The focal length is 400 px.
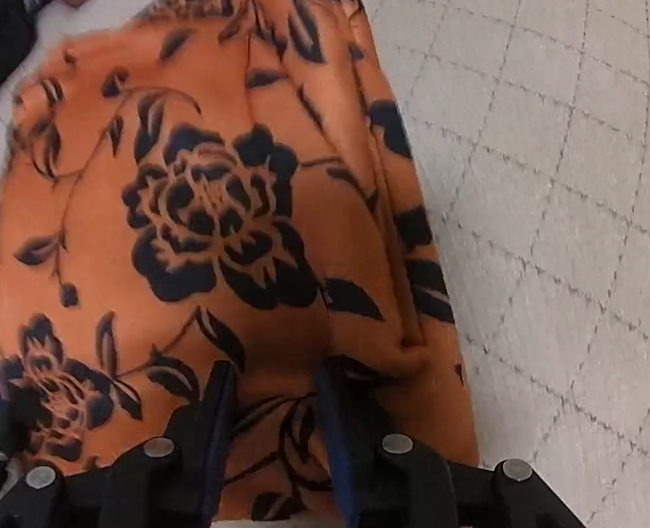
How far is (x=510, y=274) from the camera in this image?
11.3cm

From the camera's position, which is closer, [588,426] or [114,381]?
[588,426]

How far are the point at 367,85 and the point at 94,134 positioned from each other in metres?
0.110

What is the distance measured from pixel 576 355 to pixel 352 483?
0.257 feet

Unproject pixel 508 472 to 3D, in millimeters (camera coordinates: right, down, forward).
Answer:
(39, 42, 67)

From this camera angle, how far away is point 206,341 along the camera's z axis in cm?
11.5

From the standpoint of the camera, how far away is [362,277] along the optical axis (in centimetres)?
10.7

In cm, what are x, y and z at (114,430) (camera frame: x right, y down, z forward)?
(-7.4, 6.0, 11.9)

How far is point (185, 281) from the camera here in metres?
0.118

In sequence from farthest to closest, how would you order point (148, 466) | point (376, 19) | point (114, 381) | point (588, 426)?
1. point (376, 19)
2. point (114, 381)
3. point (588, 426)
4. point (148, 466)

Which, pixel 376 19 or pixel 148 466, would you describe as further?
pixel 376 19

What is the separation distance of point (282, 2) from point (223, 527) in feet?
0.676

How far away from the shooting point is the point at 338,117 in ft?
0.380

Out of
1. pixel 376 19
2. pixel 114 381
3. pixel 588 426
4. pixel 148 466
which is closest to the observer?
pixel 148 466

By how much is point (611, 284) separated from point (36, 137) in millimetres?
237

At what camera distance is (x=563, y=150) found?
111mm

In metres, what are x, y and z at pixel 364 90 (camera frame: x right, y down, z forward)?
(0.015, -0.059, 0.126)

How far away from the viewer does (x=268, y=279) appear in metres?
0.115

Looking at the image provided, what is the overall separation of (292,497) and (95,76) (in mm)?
186

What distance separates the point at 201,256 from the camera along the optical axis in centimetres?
11.8

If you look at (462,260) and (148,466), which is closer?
(148,466)

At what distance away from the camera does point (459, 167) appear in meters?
0.126

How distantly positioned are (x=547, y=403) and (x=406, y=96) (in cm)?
11.5
